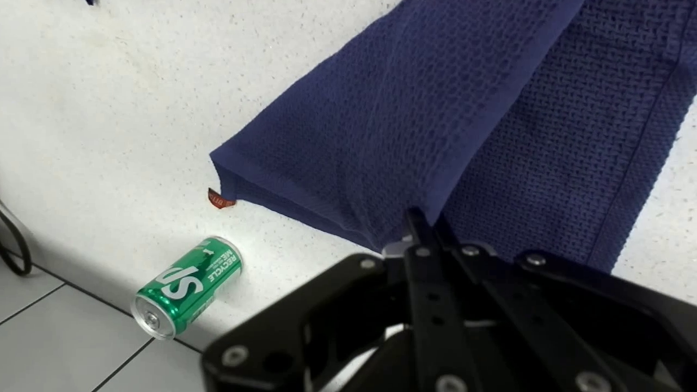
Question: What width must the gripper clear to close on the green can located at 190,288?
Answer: 5.5cm or so.

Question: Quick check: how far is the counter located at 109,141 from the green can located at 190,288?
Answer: That's roughly 20.6cm.

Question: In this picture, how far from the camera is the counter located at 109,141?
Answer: Roughly 45.6cm.

